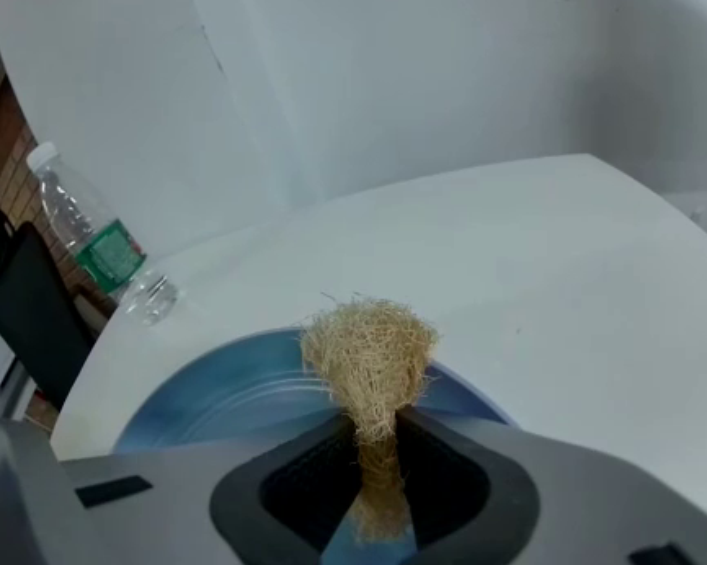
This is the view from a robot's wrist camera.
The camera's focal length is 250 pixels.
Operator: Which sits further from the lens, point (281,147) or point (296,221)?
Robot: point (281,147)
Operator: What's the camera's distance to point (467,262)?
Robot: about 0.169 m
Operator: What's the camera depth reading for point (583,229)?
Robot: about 0.148 m
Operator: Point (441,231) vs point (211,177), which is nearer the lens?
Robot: point (441,231)
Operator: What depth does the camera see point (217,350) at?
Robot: about 0.141 m
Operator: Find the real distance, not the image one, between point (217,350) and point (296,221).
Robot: about 0.203 m
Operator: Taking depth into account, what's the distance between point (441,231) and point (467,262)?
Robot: about 0.044 m
